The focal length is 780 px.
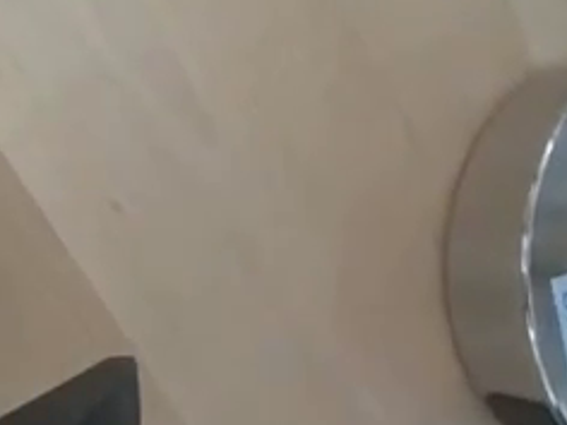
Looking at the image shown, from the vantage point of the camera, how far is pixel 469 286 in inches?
8.11

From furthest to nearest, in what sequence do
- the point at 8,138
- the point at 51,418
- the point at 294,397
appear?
the point at 294,397 → the point at 8,138 → the point at 51,418

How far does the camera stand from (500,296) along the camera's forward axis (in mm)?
197

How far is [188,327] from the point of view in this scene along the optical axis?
0.19m

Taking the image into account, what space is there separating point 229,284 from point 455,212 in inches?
2.60

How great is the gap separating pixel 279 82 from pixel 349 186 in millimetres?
32

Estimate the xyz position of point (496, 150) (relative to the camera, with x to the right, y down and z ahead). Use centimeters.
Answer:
(5.7, -1.6, 21.2)

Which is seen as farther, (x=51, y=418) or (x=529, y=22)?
(x=529, y=22)

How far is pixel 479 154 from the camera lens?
8.51 inches

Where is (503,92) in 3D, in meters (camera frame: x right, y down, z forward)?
(0.063, -0.034, 0.228)

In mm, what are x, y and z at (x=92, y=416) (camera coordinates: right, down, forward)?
(-21, 22, 83)

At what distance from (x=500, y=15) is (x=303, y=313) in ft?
0.34

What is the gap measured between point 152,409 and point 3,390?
0.111 ft

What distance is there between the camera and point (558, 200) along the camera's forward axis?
7.59 inches

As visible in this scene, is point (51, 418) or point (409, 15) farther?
point (409, 15)

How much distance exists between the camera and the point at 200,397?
0.19 metres

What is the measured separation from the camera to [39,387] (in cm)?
17.5

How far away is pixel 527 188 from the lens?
195mm

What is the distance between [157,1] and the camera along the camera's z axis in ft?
0.63

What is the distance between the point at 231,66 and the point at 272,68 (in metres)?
0.01

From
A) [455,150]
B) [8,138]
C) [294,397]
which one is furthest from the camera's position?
[455,150]

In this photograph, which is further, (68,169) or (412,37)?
(412,37)

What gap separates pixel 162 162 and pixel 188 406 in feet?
0.19
